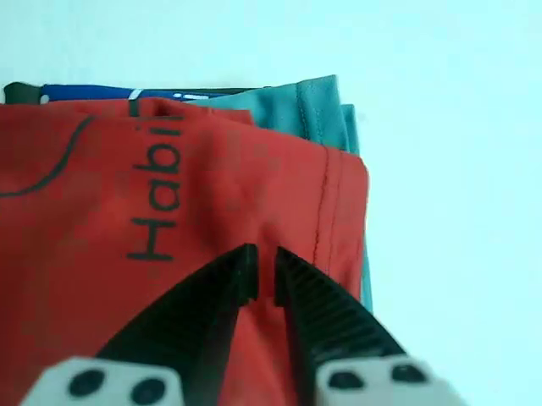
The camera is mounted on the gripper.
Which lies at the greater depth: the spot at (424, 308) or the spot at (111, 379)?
spot at (424, 308)
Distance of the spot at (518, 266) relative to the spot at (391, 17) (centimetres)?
19.8
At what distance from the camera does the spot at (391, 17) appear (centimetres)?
28.1
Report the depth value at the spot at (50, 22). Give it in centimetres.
22.9
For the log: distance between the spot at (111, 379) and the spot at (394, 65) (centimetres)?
26.6
